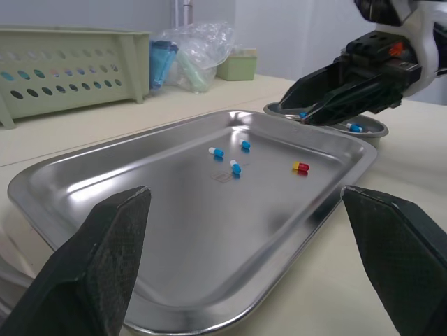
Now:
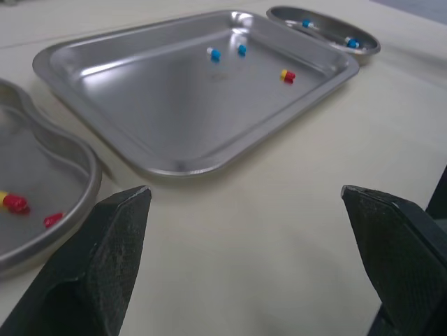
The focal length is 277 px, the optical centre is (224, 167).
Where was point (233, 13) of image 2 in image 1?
[231, 113]
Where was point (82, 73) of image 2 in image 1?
[68, 190]
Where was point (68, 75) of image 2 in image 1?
[52, 193]
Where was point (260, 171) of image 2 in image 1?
[298, 300]
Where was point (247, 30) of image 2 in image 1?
[248, 127]
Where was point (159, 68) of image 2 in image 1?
[158, 175]
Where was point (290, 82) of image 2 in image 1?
[305, 174]
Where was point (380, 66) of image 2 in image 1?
[392, 147]
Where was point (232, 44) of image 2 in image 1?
[234, 141]
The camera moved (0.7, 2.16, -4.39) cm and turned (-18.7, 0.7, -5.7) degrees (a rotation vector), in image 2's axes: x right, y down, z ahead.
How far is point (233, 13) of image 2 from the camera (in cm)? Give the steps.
Same point in image 1: (231, 113)
Lens distortion: small
Corrected for the turn = (231, 113) rotated by (18.7, -0.7, 5.7) degrees = (239, 10)
Disparity in x = 239 − 233 = 6 px, too small to triangulate
Depth ≈ 38.1 cm
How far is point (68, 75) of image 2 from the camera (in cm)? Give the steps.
Same point in image 1: (52, 193)
Lens distortion: small
Corrected for the turn = (52, 193) rotated by (18.7, -0.7, 5.7) degrees = (44, 83)
Disparity in x = 44 − 68 = -24 px
Pixels from centre = 44 − 224 = -180 px
Depth = (focal length × move right − pixels from centre × move ahead) ÷ disparity = (277 × 0.7 − (-180) × (-4.39)) ÷ (-24) = (193.9 − 790.2) ÷ (-24) = -596.3 ÷ (-24) = 24.8 cm
